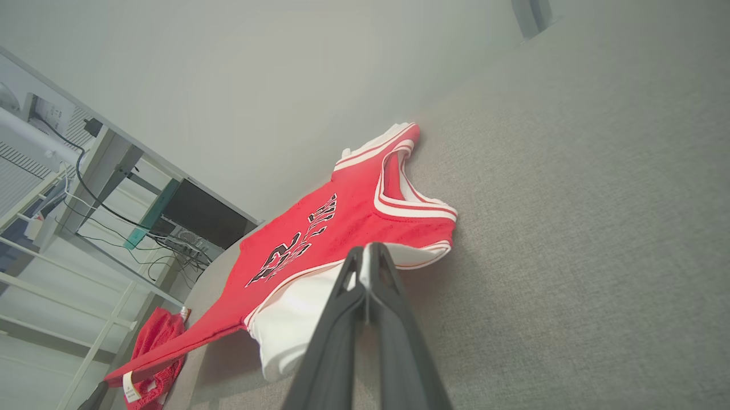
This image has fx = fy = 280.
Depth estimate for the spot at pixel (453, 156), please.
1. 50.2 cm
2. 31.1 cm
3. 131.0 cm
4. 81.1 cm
2
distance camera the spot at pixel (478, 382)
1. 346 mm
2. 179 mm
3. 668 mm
2
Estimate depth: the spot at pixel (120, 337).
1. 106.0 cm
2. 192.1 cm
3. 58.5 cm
2
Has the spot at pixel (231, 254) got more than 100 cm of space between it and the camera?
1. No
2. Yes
1
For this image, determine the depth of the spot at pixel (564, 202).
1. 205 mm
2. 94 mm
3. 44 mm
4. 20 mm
1
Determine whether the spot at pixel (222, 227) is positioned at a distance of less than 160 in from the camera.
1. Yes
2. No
1
